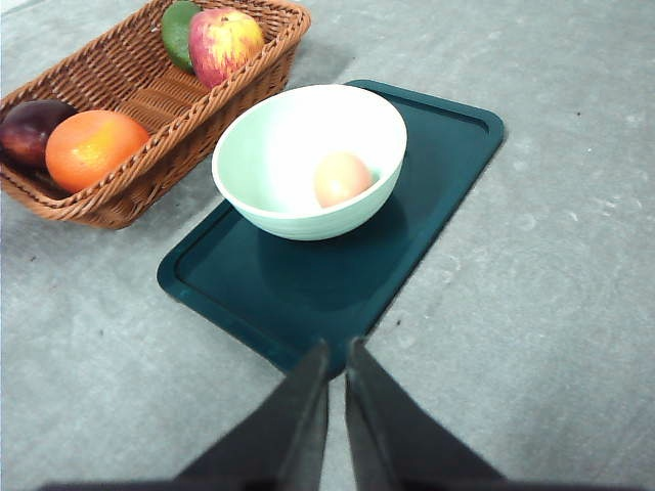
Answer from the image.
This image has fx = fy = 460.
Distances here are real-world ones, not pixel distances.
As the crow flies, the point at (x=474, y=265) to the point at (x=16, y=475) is twelve inches.
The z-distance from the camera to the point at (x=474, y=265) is twelve inches.
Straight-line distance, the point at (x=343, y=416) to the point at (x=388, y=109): eight inches.
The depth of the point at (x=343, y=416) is ten inches.
